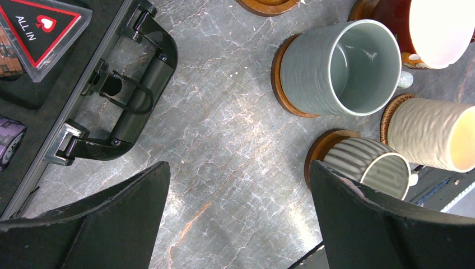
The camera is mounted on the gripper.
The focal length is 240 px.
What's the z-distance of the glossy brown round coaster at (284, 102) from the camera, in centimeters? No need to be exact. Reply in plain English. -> Seen from the camera, the glossy brown round coaster at (284, 102) lies at a depth of 30 centimeters.
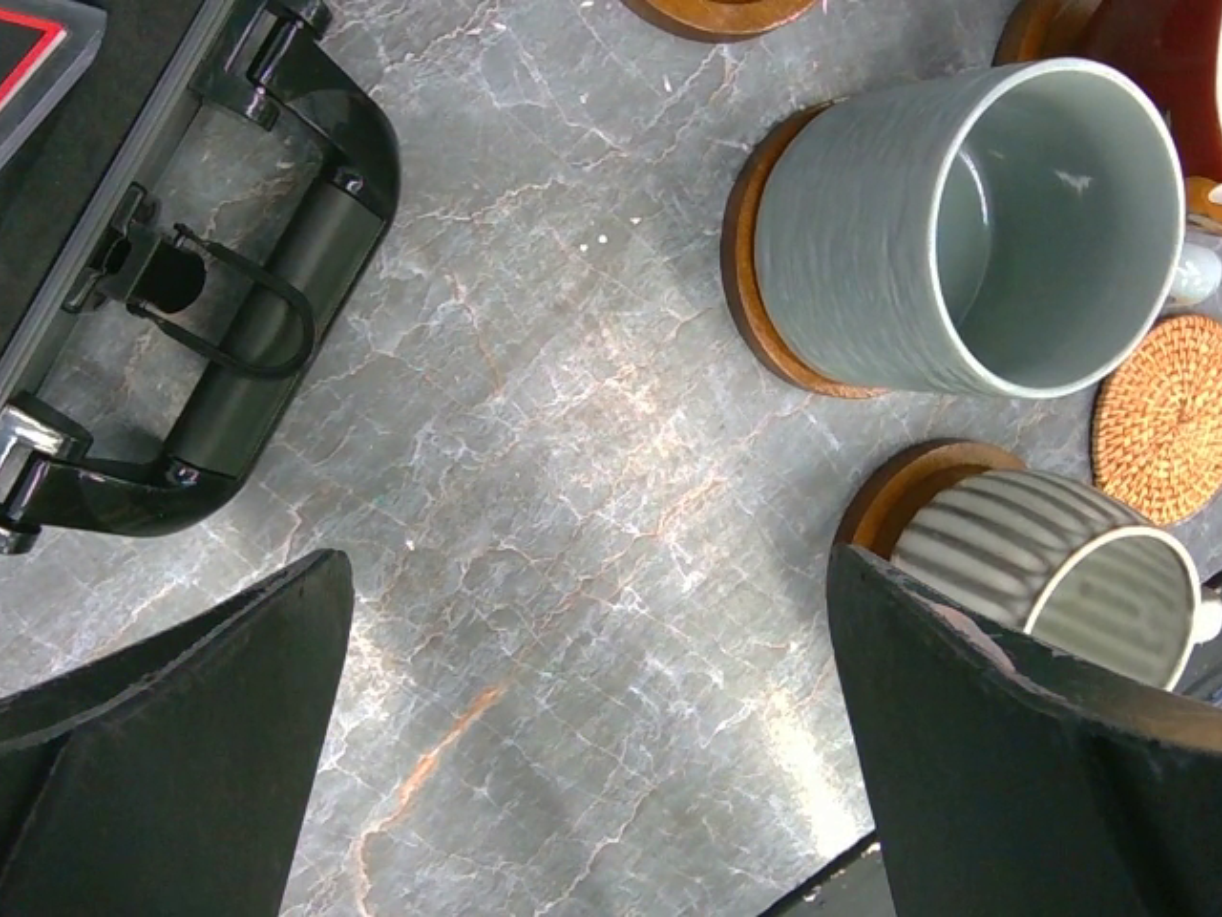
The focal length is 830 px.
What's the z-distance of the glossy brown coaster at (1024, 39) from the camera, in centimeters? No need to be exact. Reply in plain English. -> Seen from the camera, the glossy brown coaster at (1024, 39) lies at a depth of 31 centimeters.
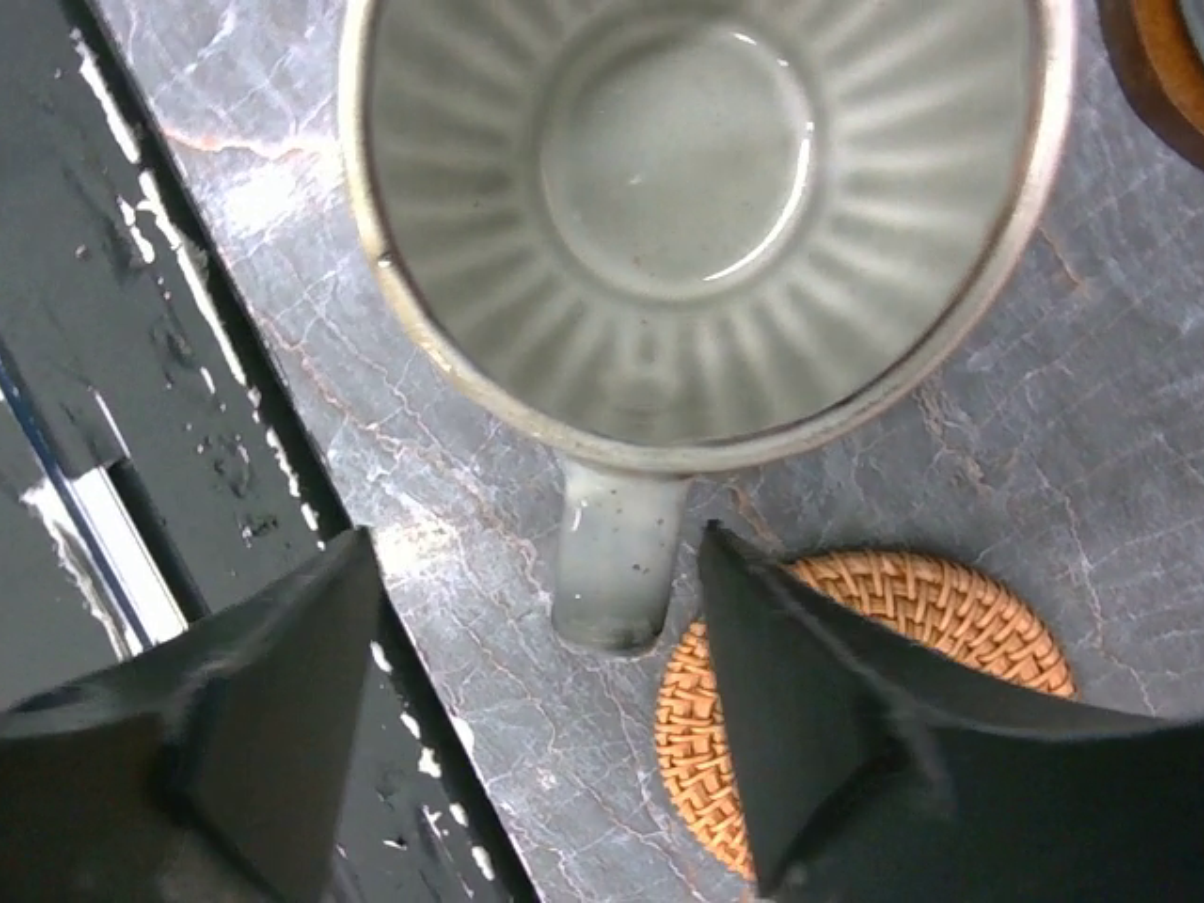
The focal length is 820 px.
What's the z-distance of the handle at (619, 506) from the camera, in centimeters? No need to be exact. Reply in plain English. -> Seen from the camera, the handle at (619, 506) lies at a depth of 11 centimeters.
